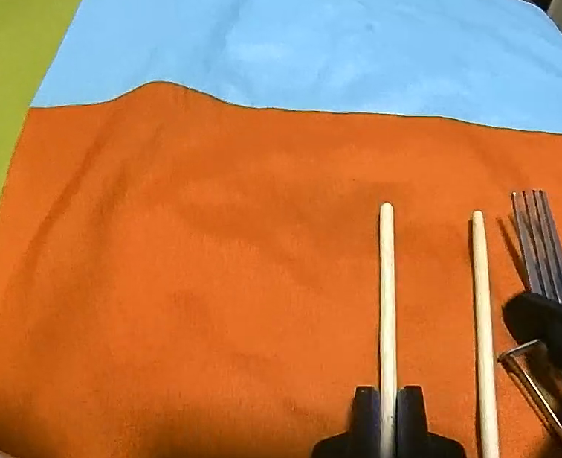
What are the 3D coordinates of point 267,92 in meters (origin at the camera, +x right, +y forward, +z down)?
(-0.007, 0.192, -0.058)

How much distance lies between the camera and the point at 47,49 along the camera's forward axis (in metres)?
0.208

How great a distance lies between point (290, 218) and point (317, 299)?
31 millimetres

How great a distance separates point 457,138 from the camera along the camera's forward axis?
185mm

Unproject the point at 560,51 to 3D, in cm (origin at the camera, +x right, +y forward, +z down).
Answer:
(18.2, 25.4, -13.0)

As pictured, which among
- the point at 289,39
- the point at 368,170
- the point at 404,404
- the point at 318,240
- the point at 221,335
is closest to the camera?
the point at 404,404

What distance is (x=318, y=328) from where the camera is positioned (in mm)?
129

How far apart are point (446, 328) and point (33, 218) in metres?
0.143

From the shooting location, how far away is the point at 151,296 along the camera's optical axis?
5.21 inches

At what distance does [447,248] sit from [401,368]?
0.161 feet

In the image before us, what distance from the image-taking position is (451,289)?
0.138 metres

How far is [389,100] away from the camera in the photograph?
0.645 feet

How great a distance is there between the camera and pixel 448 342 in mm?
127

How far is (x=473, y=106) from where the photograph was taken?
0.657ft

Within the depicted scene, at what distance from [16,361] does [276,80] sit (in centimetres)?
15.0

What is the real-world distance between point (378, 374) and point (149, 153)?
4.33 inches

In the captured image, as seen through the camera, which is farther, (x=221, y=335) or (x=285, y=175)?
(x=285, y=175)

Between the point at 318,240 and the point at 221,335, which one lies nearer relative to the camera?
the point at 221,335

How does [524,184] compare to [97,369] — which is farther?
[524,184]

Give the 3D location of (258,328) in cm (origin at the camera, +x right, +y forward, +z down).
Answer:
(-0.7, 12.8, 2.8)

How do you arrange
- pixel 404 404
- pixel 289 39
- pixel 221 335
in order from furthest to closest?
pixel 289 39 > pixel 221 335 > pixel 404 404

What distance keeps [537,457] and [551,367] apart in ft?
0.102

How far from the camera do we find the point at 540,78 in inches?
8.84
